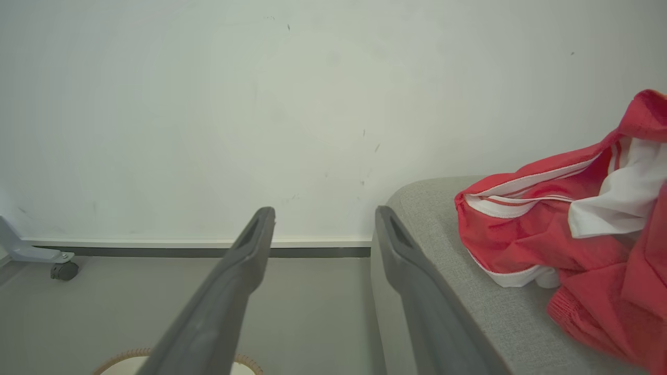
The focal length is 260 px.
(1) Is the distance from the camera to the surface at <503, 269> greater than the distance to the surface at <595, 309>?
Solution: yes
(2) I need to know which is nearer the camera, the surface at <162, 108> or the surface at <231, 284>.
Solution: Looks like the surface at <231, 284>.
(3) Estimate the distance from the camera to the surface at <109, 361>. A rough figure will do.
Solution: Looks like 38 cm.
(4) The surface at <467, 141> from the surface at <231, 284>, distance? A rough figure will do.
Solution: 62 cm
(5) Check: the surface at <229, 94> nearer than 80 cm to camera?
Solution: yes
(6) Depth reading at the surface at <467, 141>? A rough figure will do.
Solution: Close to 56 cm.
(7) Could you work out the distance between the surface at <595, 309> and the surface at <503, 269>? A rough figure will do.
Solution: About 8 cm apart.
